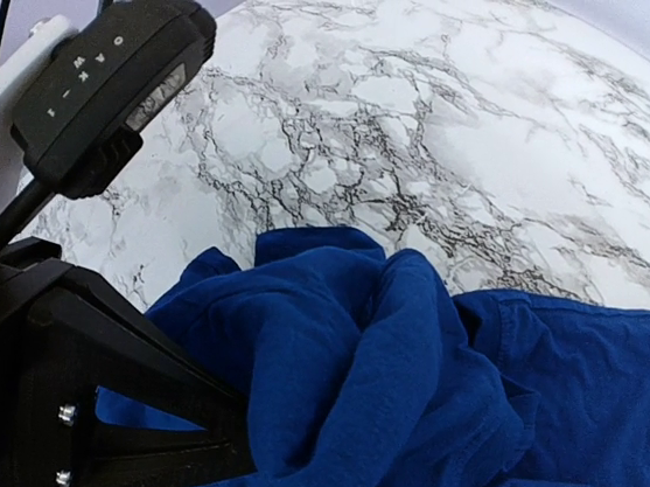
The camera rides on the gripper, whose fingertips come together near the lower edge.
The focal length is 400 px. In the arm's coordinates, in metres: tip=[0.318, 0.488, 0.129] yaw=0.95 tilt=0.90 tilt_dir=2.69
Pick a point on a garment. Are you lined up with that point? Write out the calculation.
Garment: pixel (510, 425)
Where the gripper would land if lowered straight down: (367, 464)
Error right in the image ~ 0.064 m
Error up in the image ~ 0.012 m
Image right, in the arm's axes = (cos(yaw), sin(yaw)) = (cos(0.95), sin(0.95)) = (0.582, 0.813)
Image up, in the arm's axes = (-sin(yaw), cos(yaw)) = (-0.813, 0.582)
Move = error right * image right + error up * image up = 0.064 * (0.582, 0.813) + 0.012 * (-0.813, 0.582) = (0.027, 0.059) m
Target = tip + move = (0.318, 0.488) + (0.027, 0.059) = (0.345, 0.547) m
Length of the move = sqrt(0.027**2 + 0.059**2) = 0.065 m
Lined up (within 0.02 m)? 0.065 >= 0.02, so no
